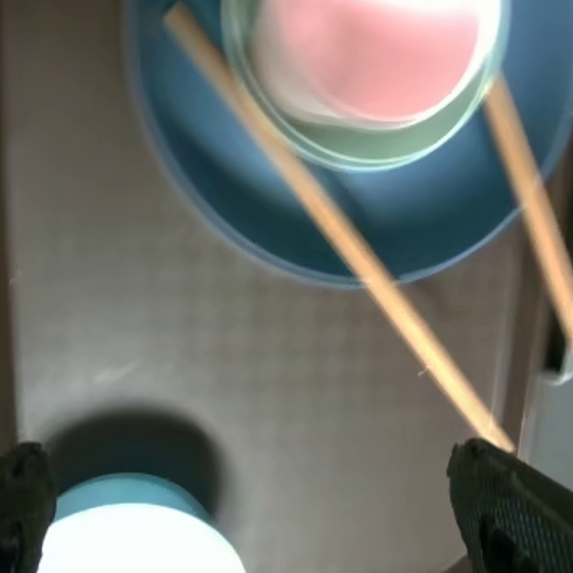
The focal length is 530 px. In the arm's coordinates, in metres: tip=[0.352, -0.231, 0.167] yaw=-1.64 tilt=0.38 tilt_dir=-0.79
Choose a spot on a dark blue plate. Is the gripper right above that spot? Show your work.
Dark blue plate: pixel (429, 207)
Where the gripper would land: (157, 290)
Offset right in the image ≈ 0.129 m
Offset up in the image ≈ 0.043 m
Image right, in the arm's axes = (cos(yaw), sin(yaw)) = (cos(-1.64), sin(-1.64)) = (-0.069, -0.998)
Image up, in the arm's axes = (-sin(yaw), cos(yaw)) = (0.998, -0.069)
Move = offset right × image right + offset up × image up = 0.129 × (-0.069, -0.998) + 0.043 × (0.998, -0.069) = (0.034, -0.132) m
Target = tip + move = (0.352, -0.231) + (0.034, -0.132) = (0.386, -0.363) m
Distance to move = √(0.034² + (-0.132)²) = 0.136 m
Lined up (within 0.02 m)? 0.136 ≥ 0.02, so no
